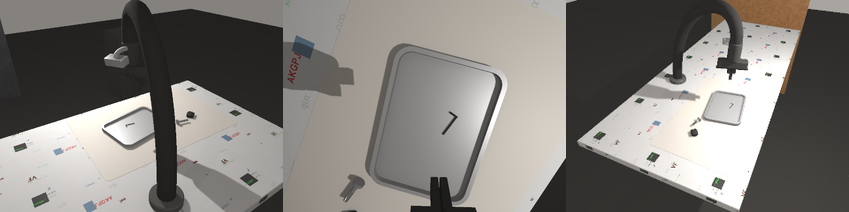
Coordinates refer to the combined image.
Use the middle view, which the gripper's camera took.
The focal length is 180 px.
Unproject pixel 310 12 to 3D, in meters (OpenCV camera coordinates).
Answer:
(-0.166, -0.137, 0.261)

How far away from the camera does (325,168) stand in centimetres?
30.4

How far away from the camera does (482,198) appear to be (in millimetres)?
292

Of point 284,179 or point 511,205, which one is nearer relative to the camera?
point 511,205

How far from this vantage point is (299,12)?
0.262 meters

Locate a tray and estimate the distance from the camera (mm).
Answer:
(427, 117), 272 mm

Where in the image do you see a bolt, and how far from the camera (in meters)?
(357, 185), 0.284 meters

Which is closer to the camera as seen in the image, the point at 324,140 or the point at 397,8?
the point at 397,8

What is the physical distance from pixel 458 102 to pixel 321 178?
268 millimetres

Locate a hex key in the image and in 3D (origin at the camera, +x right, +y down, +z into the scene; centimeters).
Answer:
(451, 123), at (4.0, 2.6, 26.8)

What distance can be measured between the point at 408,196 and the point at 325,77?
234 mm

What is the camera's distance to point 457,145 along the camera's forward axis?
0.906 feet

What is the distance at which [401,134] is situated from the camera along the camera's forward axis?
280 mm

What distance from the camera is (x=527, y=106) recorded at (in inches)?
10.27

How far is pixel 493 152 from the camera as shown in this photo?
0.908ft

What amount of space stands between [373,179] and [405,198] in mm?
65

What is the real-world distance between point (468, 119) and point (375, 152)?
15.1 centimetres

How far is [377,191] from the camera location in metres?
0.304

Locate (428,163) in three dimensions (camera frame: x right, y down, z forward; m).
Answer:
(0.006, 0.093, 0.285)
